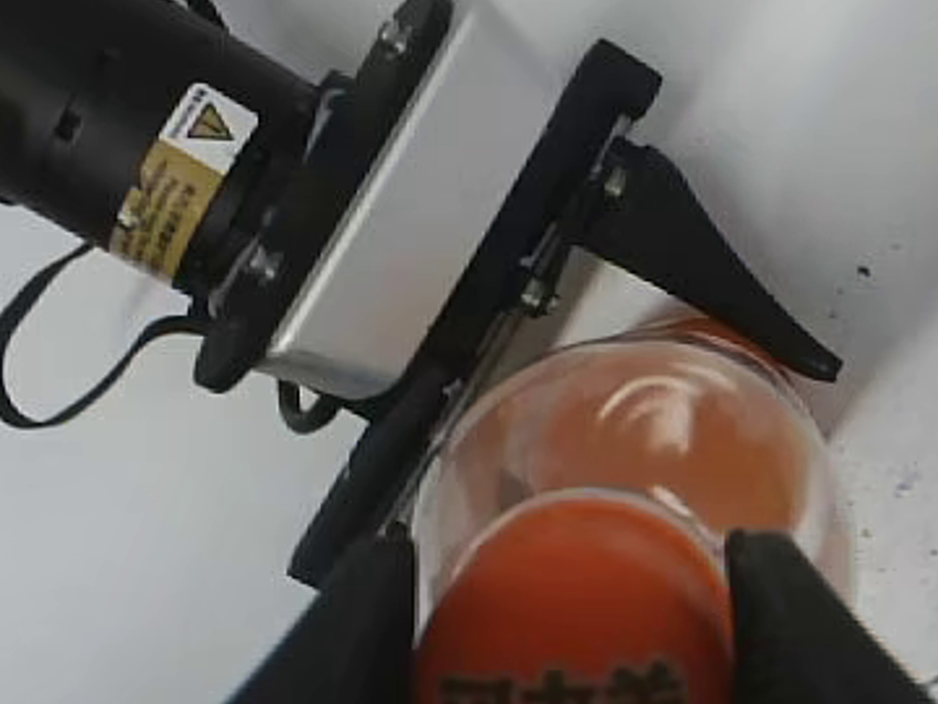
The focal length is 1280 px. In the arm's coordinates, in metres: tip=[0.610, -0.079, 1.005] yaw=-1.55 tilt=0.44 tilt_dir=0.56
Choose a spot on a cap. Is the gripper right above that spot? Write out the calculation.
Cap: at (571, 676)
Going straight down, the gripper lands at: (576, 639)
Gap right in the image ≈ 0.004 m
Gap up in the image ≈ 0.002 m
Image right, in the arm's axes = (cos(yaw), sin(yaw)) = (cos(-1.55), sin(-1.55)) = (0.021, -1.000)
Image up, in the arm's axes = (-sin(yaw), cos(yaw)) = (1.000, 0.021)
Move = gap right × image right + gap up × image up = 0.004 × (0.021, -1.000) + 0.002 × (1.000, 0.021) = (0.002, -0.004) m
Target = tip + move = (0.610, -0.079) + (0.002, -0.004) = (0.612, -0.083) m
Length of the move = √(0.002² + (-0.004)²) = 0.004 m
Lined up (within 0.02 m)? 0.004 < 0.02, so yes
